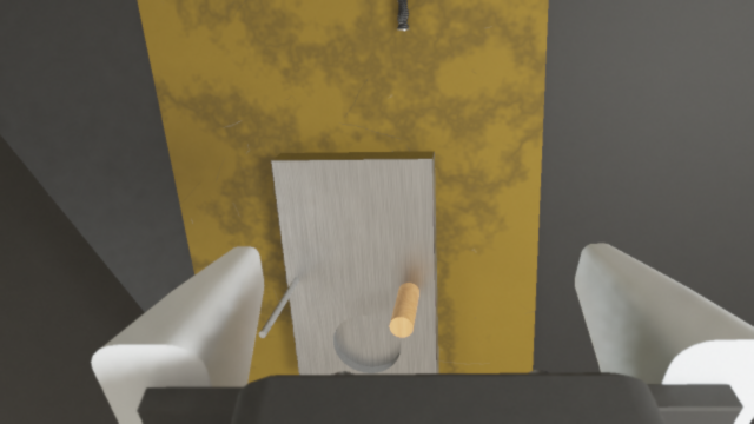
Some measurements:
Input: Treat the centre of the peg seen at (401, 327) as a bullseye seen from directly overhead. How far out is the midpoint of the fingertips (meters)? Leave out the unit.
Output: 0.12
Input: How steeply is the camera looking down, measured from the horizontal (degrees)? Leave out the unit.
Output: 66
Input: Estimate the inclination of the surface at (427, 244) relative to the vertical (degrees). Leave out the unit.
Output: 89
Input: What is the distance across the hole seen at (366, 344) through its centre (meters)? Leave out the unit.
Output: 0.05
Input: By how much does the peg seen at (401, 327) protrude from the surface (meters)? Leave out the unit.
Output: 0.04
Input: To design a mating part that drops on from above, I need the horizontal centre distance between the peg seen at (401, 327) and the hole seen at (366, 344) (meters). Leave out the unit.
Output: 0.06
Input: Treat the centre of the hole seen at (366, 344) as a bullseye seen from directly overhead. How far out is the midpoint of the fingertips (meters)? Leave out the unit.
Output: 0.18
